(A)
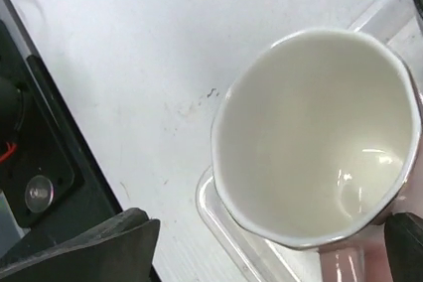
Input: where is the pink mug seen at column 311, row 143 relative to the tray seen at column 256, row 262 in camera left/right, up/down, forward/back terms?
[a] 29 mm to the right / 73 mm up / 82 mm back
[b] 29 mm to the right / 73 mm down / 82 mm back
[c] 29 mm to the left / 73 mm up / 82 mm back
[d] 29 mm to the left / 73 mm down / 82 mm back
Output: [a]
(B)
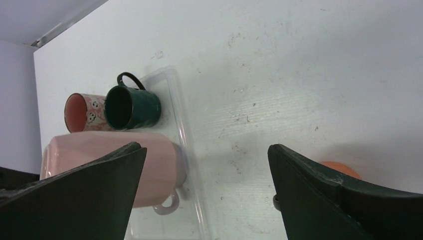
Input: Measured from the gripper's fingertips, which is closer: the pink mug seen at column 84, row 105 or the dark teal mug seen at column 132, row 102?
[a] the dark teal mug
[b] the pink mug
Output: [a]
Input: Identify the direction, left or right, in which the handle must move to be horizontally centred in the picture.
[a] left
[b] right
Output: [b]
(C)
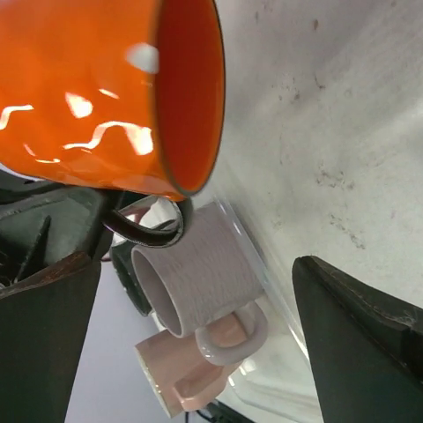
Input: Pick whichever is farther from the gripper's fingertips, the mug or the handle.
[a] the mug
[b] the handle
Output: [a]
